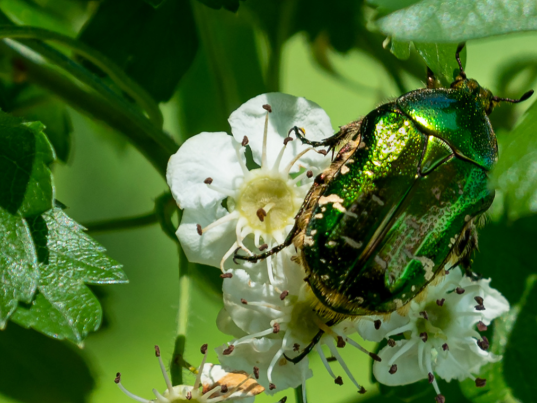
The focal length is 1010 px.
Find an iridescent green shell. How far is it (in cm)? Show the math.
Location: (398, 199)
Edges: (326, 307), (477, 86)
Size in pixels = sqrt((477 - 326)^2 + (307 - 86)^2) = 268 px
Actual size: about 1.7 cm
Depth = focal length * actual size / size in pixels = 1010 * 1.7 / 268 = 6.4 cm
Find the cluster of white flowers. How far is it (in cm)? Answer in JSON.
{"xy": [280, 292], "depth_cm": 6.6}
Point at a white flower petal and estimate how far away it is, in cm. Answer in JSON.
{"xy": [281, 126], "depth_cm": 7.0}
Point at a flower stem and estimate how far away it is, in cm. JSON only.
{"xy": [181, 318], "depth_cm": 7.1}
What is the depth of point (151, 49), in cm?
8.5
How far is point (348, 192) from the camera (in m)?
0.065
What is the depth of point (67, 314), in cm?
6.6
